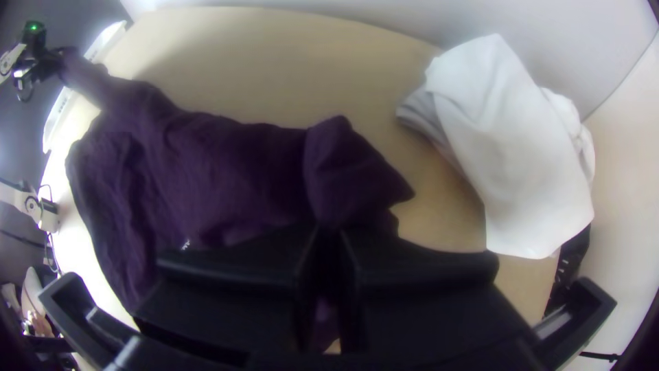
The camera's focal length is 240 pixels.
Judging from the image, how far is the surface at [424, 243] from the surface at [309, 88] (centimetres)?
24.4
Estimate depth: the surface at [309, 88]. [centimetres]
31.4
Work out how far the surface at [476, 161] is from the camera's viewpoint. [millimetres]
216
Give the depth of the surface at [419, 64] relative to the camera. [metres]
0.324
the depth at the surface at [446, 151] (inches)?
10.0
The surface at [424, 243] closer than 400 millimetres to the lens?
yes
